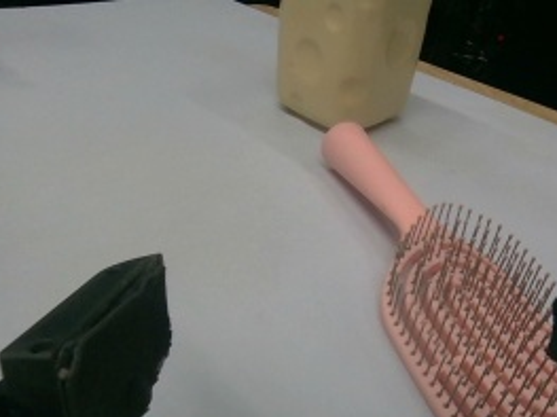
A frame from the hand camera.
> From which side of the photo should a sideways-moving cover start so that the hairbrush stays visible longer than the handle, left or right?
(A) left (B) right
(A) left
> Scanning this photo from top to bottom, which of the hairbrush or the handle do you reach last?
(A) the handle (B) the hairbrush
(B) the hairbrush
> Would the right arm have the shorter reach to the hairbrush, if arms stood at the photo's left and right edges?
(A) no (B) yes
(B) yes
> Scanning the photo from top to bottom, do you reach the handle after the hairbrush?
(A) yes (B) no
(B) no
